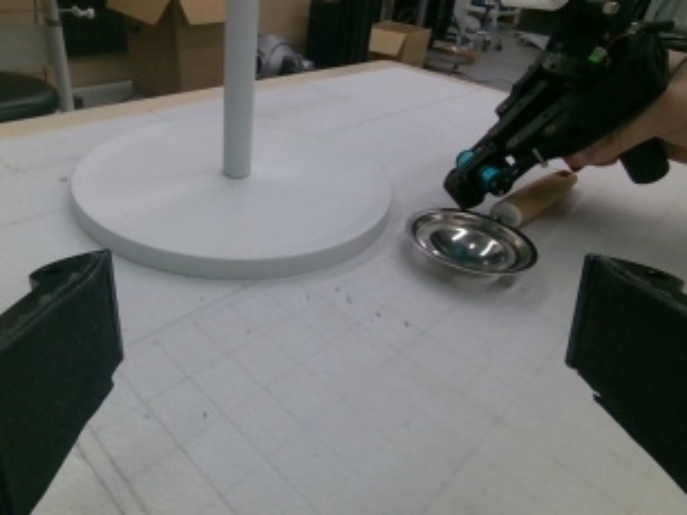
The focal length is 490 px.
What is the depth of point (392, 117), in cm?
51.5
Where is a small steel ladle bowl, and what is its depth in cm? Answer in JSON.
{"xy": [473, 240], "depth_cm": 29.0}
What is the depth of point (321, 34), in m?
2.825
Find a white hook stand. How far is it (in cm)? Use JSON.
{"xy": [229, 198], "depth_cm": 30.5}
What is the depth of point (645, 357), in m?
0.077
